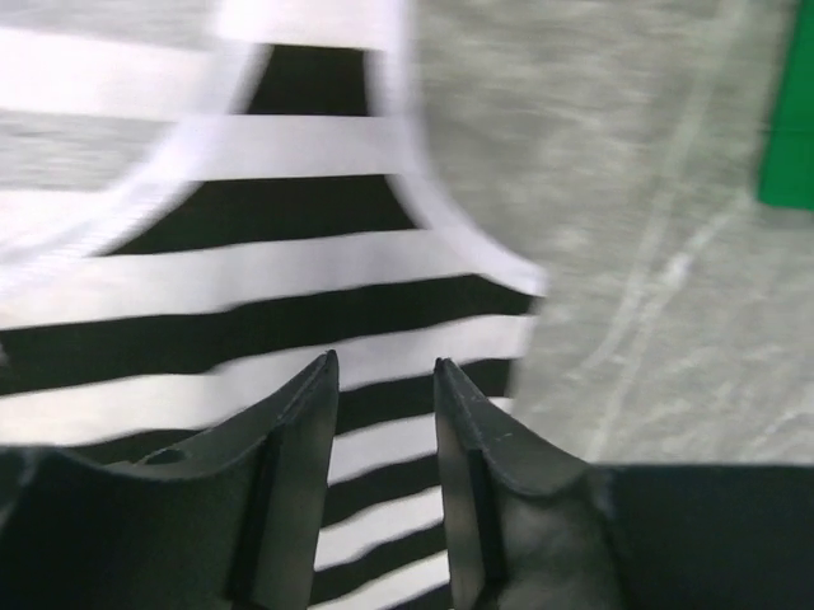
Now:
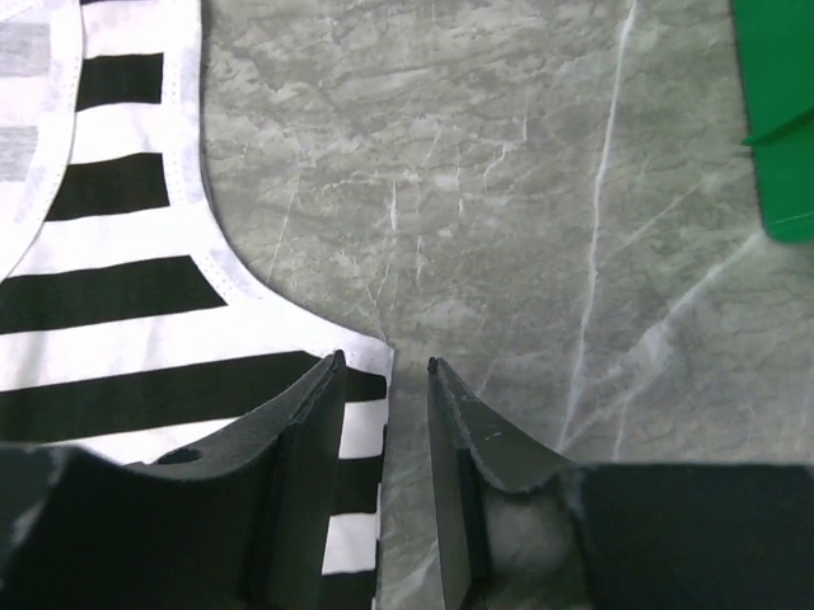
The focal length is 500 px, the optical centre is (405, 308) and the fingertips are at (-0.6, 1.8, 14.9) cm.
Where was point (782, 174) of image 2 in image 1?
[790, 161]
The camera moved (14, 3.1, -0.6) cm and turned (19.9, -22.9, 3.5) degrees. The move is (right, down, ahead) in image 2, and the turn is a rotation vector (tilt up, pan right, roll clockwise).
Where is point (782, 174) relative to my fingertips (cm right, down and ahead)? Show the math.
In image 1: (790, 161)
Lens distortion: small
Without the rotation = (790, 161) rotated by (-19.9, 22.9, -3.5) degrees = (1218, 268)
Shift in x = 1218 − 782 = 436 px
Pixels from centre = 1218 − 405 = 813 px
Depth = (focal length × move right − pixels from centre × move ahead) / shift = (500 × 14 − 813 × (-0.6)) / 436 = (7000 − (-487.8)) / 436 = 7487.8 / 436 = 17.2 cm
Right of the camera ≈ 13.2 cm
Down from the camera ≈ -4.7 cm
Offset = (right, down, depth) − fingertips = (13.2, -4.7, 17.2) − (-0.6, 1.8, 14.9) = (13.8, -6.5, 2.3) cm
Is that point where the fingertips would close? no
